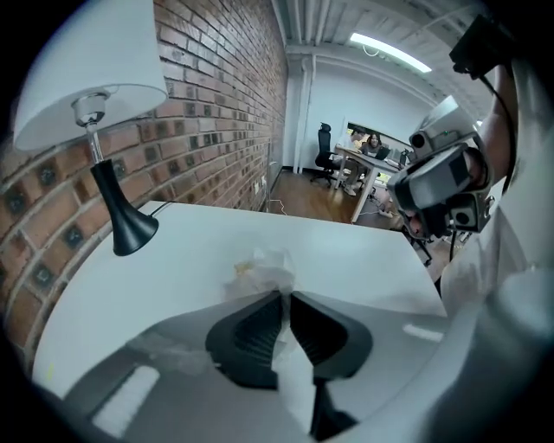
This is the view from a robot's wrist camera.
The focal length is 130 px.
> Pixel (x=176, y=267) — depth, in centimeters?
about 13.2 centimeters
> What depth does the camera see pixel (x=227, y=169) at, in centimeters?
about 63.5 centimeters
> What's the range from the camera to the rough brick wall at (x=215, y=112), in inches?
about 16.6 inches
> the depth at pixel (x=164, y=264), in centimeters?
about 13.2 centimeters
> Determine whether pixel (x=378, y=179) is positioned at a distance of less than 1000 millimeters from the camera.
no
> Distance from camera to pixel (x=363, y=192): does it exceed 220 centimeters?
no
